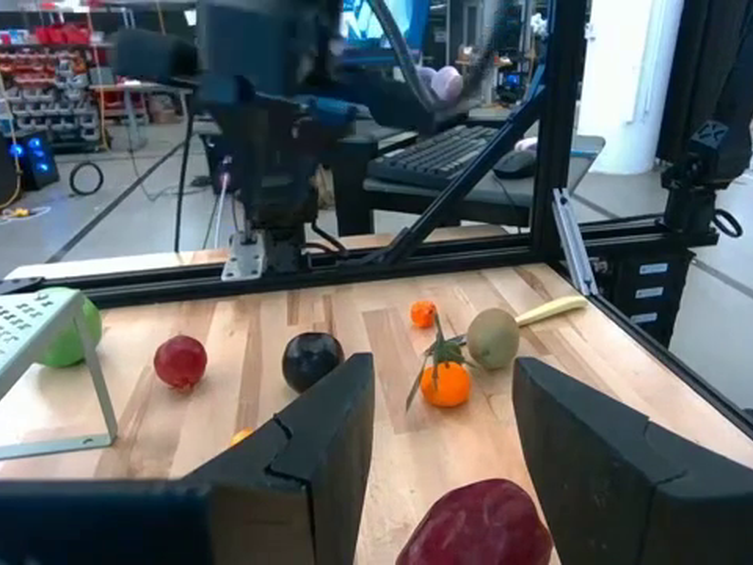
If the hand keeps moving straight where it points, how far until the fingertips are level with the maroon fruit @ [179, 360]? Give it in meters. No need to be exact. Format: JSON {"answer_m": 0.32}
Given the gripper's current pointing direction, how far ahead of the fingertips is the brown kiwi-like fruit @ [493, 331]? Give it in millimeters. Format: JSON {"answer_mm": 346}
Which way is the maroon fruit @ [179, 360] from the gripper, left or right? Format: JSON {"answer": "left"}
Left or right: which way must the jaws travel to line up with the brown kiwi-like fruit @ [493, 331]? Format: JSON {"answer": "right"}
